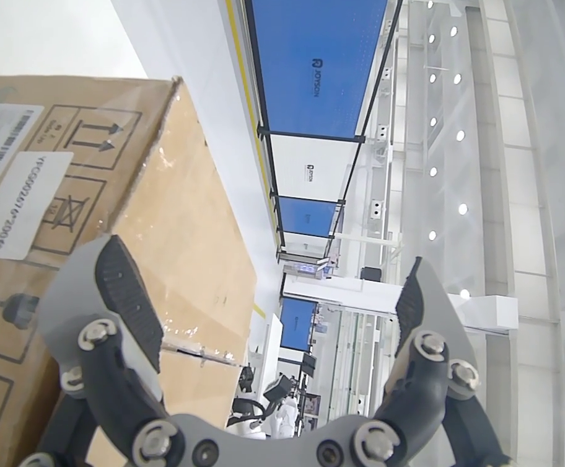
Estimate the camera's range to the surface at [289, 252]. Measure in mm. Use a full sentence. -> In camera coordinates, the surface at [289, 252] has a depth of 6164 mm.
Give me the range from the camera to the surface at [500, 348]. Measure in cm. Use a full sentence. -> Looking through the camera, the surface at [500, 348] is about 483.9 cm away.
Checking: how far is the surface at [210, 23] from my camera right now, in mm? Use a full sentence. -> From where the picture was taken, the surface at [210, 23] is about 1785 mm away.
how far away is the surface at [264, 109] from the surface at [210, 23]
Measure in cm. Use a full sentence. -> As the crow flies, the surface at [210, 23] to the surface at [264, 109] is 117.7 cm.
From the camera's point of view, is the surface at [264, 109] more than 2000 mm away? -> yes
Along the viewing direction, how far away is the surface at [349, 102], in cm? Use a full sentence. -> In camera coordinates, the surface at [349, 102] has a depth of 272.5 cm.
